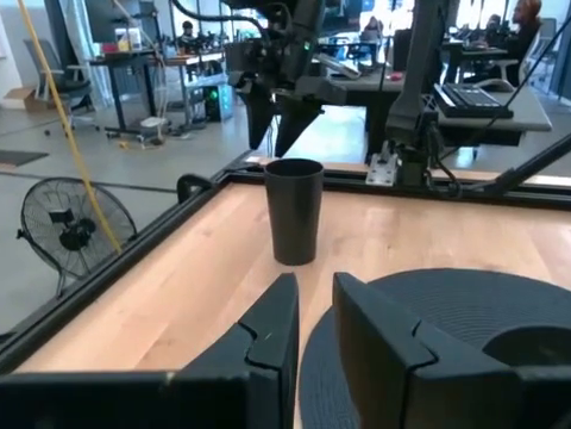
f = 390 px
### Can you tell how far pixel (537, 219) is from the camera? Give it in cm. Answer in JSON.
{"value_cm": 63.1}

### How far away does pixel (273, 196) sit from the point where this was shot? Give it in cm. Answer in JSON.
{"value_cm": 48.7}

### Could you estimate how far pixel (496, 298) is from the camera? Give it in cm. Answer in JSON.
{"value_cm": 44.6}

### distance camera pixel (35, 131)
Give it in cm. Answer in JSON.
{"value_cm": 504.1}

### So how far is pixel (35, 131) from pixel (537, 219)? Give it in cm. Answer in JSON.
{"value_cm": 590.6}

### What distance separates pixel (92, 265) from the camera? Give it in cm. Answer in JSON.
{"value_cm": 184.7}

